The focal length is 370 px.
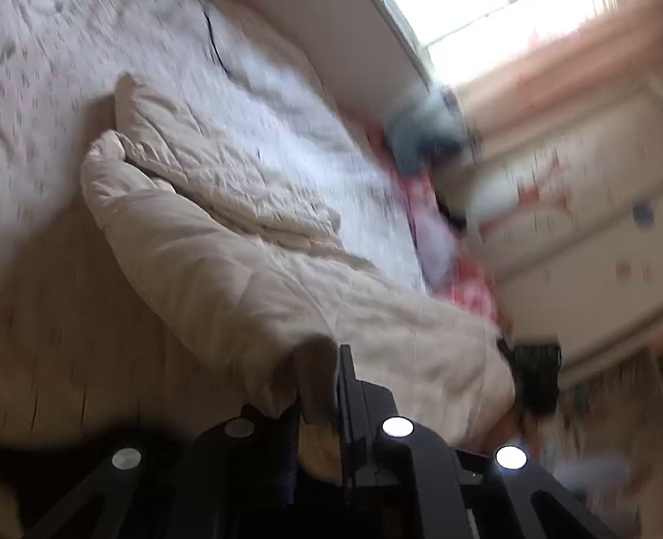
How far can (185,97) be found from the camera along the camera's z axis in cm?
58.5

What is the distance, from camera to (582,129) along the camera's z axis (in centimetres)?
162.7

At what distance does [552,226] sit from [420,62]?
103.9 centimetres

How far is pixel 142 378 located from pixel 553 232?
1901mm

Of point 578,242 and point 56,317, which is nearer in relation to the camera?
point 56,317

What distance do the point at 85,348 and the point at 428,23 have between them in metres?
1.648

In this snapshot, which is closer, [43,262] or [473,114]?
[43,262]

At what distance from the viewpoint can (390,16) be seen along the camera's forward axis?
1.124m

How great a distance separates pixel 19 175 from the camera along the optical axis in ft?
0.768

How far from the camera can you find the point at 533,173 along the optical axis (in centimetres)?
176.3

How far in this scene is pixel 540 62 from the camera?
1225 millimetres

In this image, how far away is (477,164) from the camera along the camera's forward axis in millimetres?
1891

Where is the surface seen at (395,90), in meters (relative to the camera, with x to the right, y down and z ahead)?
(0.281, -0.771, 1.442)

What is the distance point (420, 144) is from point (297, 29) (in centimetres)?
76.2

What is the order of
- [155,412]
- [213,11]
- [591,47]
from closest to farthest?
1. [155,412]
2. [213,11]
3. [591,47]

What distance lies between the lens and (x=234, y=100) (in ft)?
2.450

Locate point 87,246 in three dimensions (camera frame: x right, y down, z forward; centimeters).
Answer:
(-22.4, -2.1, 28.5)

